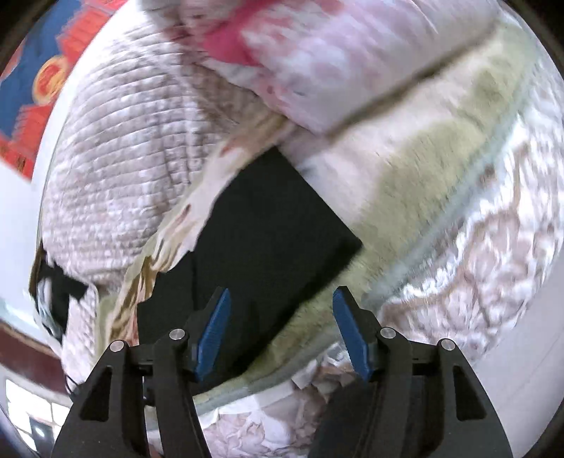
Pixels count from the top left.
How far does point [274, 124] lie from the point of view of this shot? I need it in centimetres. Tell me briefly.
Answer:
In camera coordinates, point [274, 124] has a depth of 33.5 cm.
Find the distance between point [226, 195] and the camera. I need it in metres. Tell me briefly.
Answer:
Point [226, 195] appears at a camera distance of 0.247 m.
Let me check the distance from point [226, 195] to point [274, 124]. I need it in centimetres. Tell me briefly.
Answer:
The distance of point [226, 195] from point [274, 124] is about 17.5 cm.
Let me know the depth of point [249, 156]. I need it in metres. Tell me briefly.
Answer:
The range from the camera to point [249, 156] is 0.332 m.
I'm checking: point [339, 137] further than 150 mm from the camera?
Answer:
Yes.
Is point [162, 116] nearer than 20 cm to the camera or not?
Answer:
No.
